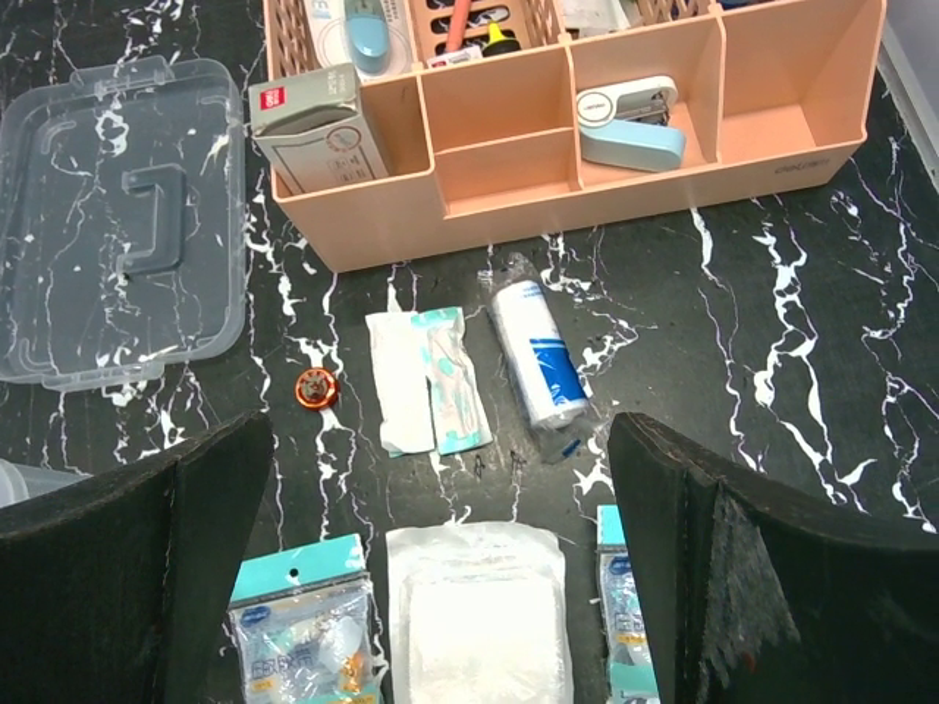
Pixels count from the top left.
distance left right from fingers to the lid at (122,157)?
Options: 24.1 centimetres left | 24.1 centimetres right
24.1 centimetres left
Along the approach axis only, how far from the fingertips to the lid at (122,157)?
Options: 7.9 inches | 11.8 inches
11.8 inches
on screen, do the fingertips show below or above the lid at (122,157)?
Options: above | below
below
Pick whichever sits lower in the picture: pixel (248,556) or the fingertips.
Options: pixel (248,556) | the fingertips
pixel (248,556)
